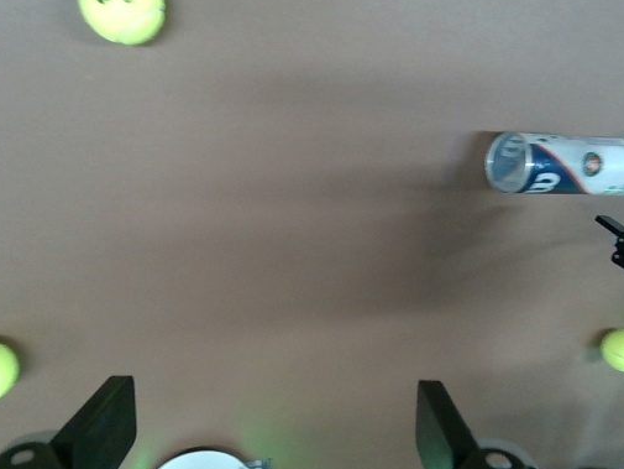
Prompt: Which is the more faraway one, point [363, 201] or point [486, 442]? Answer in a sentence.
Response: Given point [363, 201] and point [486, 442], the farther one from the lens is point [486, 442].

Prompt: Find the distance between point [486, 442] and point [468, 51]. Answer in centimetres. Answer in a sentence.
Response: In the real scene, point [486, 442] and point [468, 51] are separated by 65.2 cm, point to point.

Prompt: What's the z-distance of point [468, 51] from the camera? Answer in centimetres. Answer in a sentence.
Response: Point [468, 51] sits 55.2 cm from the camera.

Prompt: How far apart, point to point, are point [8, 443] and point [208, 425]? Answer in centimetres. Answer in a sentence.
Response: The Euclidean distance from point [8, 443] to point [208, 425] measures 24.8 cm.

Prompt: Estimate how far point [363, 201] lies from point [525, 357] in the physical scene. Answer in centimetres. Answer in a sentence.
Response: The 3D distance between point [525, 357] and point [363, 201] comes to 41.4 cm.

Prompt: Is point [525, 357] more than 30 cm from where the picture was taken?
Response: yes

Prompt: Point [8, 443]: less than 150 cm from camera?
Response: yes

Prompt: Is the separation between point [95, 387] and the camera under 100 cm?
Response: yes

